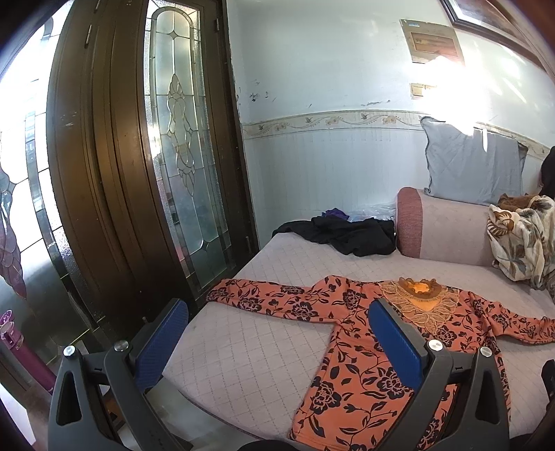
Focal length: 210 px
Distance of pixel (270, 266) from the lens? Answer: 769 mm.
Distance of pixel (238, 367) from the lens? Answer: 403 mm.
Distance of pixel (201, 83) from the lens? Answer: 803 mm.
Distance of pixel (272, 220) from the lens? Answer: 1385 mm.
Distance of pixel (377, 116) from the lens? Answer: 828 mm.
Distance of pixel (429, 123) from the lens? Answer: 668 mm.
